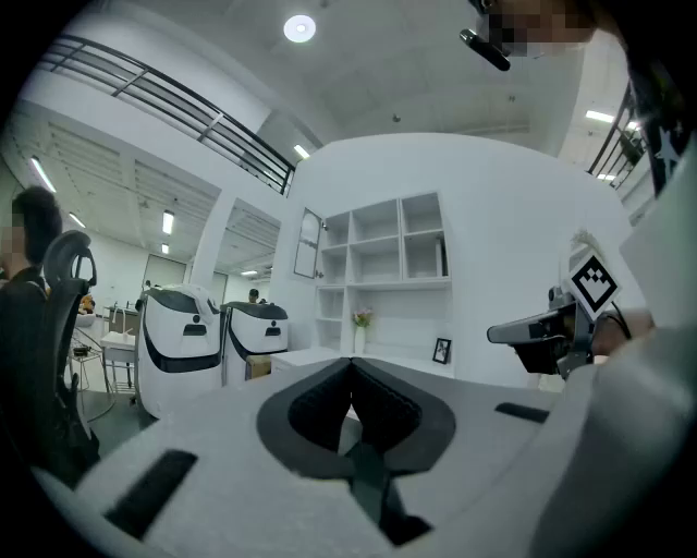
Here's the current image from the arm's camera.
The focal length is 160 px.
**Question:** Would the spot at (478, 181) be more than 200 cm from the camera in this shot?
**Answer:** No

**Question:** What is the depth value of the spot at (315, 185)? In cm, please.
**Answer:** Roughly 213.7 cm

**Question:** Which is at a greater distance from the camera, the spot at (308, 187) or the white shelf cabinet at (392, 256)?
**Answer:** The spot at (308, 187)

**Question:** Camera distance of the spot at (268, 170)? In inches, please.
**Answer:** Roughly 92.8 in

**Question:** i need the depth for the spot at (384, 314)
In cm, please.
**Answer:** Roughly 123.1 cm

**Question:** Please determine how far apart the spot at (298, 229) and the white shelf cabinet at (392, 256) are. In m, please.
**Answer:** Roughly 0.768 m

